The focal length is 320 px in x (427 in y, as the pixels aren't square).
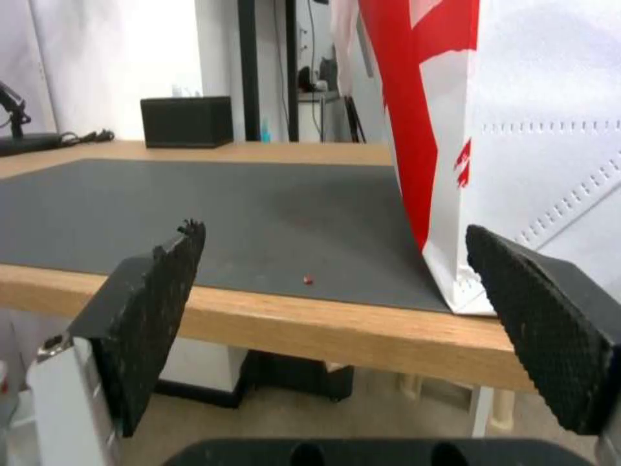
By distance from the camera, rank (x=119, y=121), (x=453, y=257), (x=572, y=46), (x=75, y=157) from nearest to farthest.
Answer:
(x=572, y=46) → (x=453, y=257) → (x=75, y=157) → (x=119, y=121)

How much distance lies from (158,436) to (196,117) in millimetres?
878

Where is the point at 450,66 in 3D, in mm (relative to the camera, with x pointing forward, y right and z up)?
(215, 95, 84)

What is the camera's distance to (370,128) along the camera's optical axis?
3091mm

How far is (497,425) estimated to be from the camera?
1.11 metres

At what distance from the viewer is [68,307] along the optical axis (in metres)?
0.30

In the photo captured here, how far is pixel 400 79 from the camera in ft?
0.82

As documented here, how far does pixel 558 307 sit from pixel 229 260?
27.7 cm

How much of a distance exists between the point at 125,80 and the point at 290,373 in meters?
0.97

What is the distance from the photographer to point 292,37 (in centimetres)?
147.6

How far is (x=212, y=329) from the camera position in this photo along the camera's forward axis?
0.27 m

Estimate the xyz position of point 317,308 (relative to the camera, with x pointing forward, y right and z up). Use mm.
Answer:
(255, 5, -47)

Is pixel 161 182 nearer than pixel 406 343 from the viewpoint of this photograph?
No

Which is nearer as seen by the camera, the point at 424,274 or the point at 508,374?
the point at 508,374

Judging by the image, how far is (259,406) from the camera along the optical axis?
1.21m

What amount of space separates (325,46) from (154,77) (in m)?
2.22

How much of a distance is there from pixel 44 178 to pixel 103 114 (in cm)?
48.2

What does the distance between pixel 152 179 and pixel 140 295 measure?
55.7 cm

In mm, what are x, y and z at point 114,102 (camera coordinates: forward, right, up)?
(998, -627, 307)

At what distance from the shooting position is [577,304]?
0.08 meters

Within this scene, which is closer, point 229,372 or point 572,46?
point 572,46

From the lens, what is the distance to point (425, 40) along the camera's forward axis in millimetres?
227

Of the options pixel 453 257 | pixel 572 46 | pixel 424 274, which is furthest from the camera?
pixel 424 274
